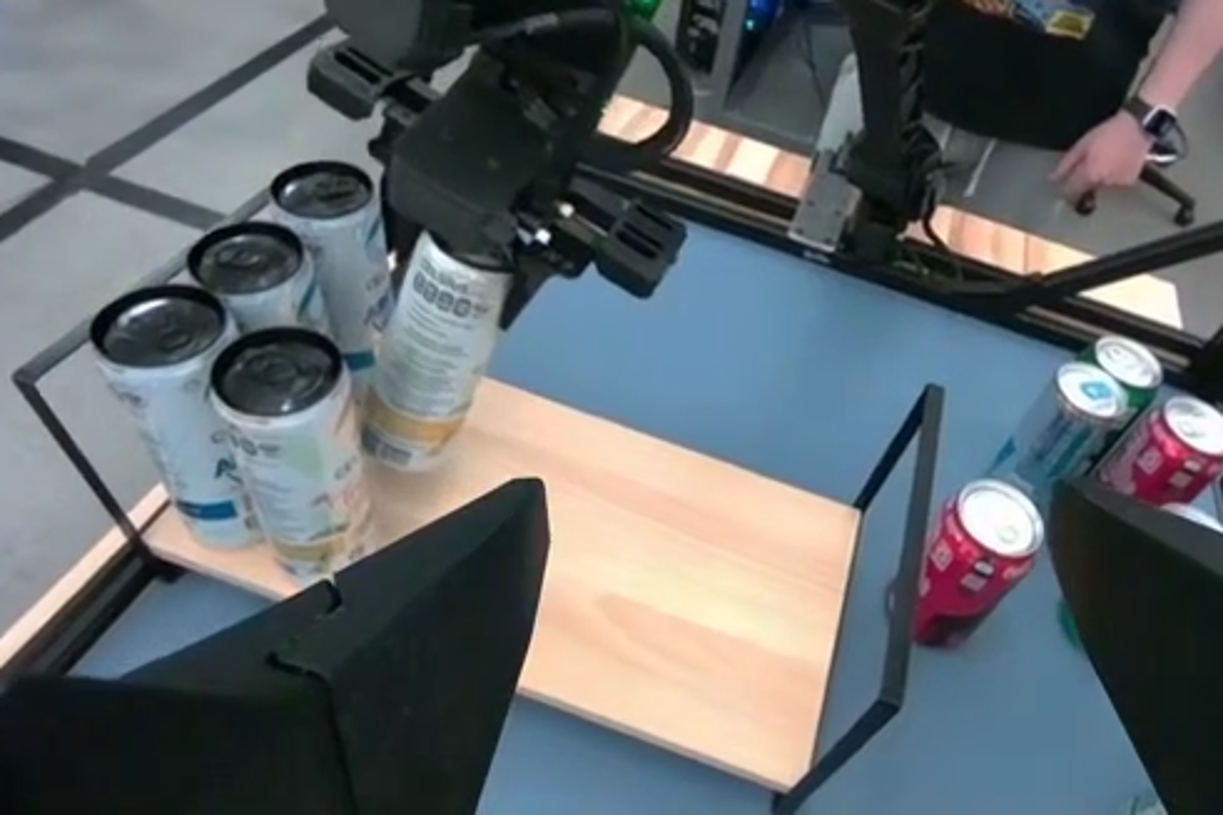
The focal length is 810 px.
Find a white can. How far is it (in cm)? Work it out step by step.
Location: (444, 330)
Endpoints: (382, 339), (482, 375)
Size in pixels = √((482 − 382)² + (375 − 339)²) = 106 px
Real size ≈ 5.5 cm
Distance from the camera = focal length × real size / size in pixels = 810 × 5.5 / 106 = 42.0 cm
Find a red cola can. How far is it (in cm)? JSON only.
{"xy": [1169, 457], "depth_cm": 59.5}
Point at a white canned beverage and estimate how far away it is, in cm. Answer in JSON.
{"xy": [160, 332], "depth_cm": 37.1}
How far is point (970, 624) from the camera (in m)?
0.535
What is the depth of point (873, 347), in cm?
78.7
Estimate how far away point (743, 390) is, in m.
0.711
